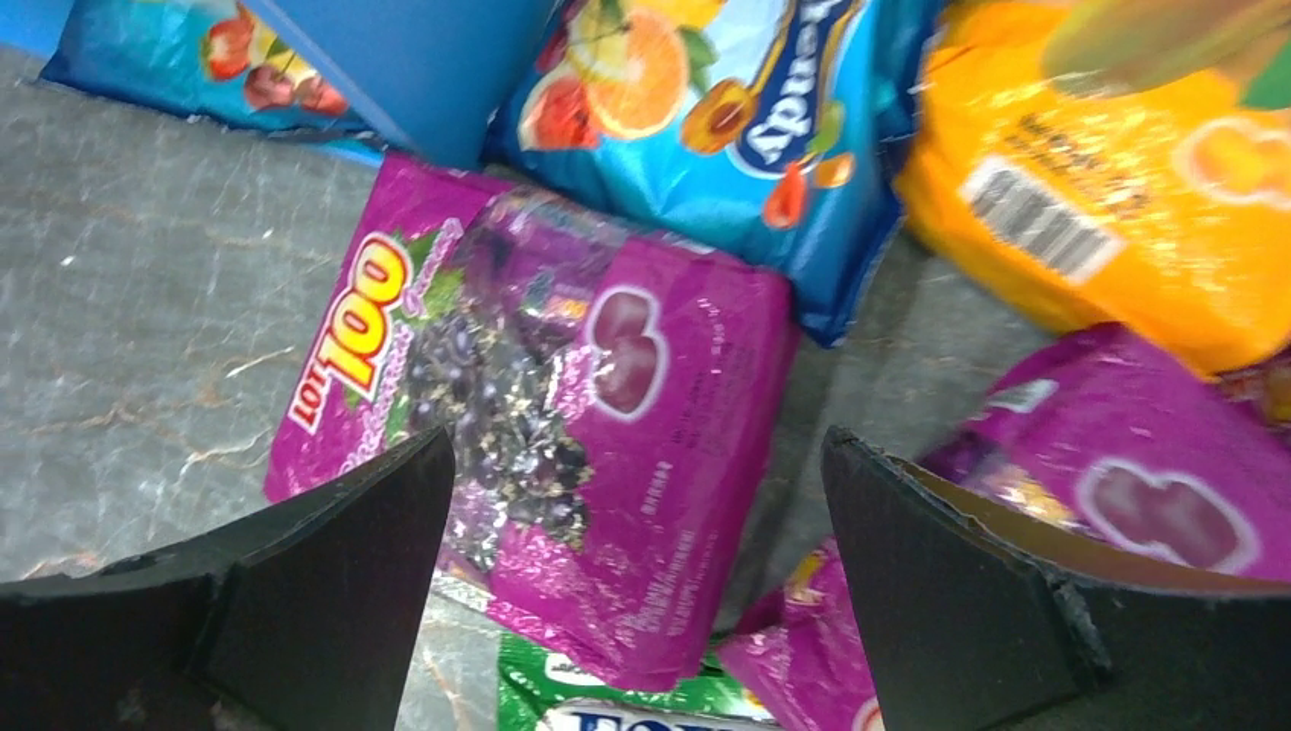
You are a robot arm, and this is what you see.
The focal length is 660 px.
object width the purple grape bag at <589, 341> ... 15.2 centimetres
lens-to-glossy purple grape-printed pouch at <1109, 445> distance ... 17.2 centimetres
the purple grape bag at <589, 341> depth from viewpoint ... 19.3 centimetres
the orange bag at <1095, 178> camera distance ... 18.6 centimetres
